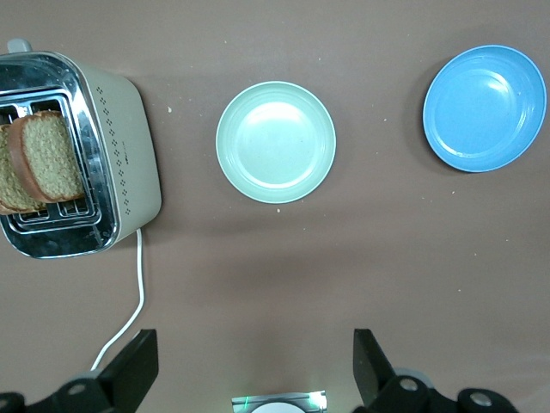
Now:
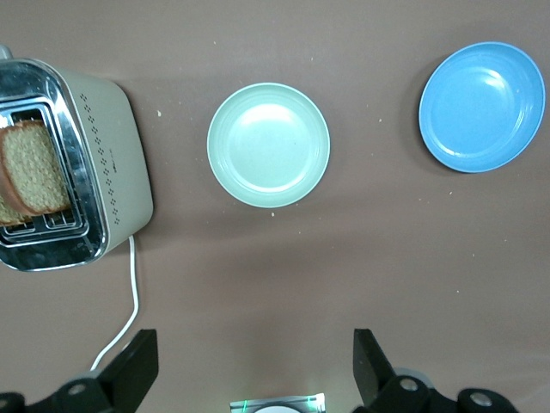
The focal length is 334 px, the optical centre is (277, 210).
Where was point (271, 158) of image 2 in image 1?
[278, 155]
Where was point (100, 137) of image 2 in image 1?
[114, 129]
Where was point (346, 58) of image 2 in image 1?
[353, 59]
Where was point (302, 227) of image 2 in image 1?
[307, 224]
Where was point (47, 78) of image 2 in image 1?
[66, 71]
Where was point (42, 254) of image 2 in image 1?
[55, 241]
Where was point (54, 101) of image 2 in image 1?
[72, 93]
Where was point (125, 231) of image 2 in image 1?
[134, 221]
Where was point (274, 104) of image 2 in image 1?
[282, 102]
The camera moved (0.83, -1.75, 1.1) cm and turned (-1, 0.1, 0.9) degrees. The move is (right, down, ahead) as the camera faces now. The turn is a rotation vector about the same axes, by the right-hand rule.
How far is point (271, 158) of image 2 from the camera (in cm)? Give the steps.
Same point in image 1: (278, 155)
Lens distortion: small
Corrected for the turn = (278, 155) rotated by (1, -0.1, -0.9) degrees = (277, 149)
Parallax in y = 149 - 158 = -9 px, too small to triangulate
Estimated depth ≈ 55.9 cm
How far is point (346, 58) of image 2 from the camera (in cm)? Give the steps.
Same point in image 1: (353, 59)
Lens distortion: small
Corrected for the turn = (353, 59) rotated by (1, -0.1, -0.9) degrees = (351, 51)
Parallax in y = 51 - 58 = -7 px, too small to triangulate
Estimated depth ≈ 52.7 cm
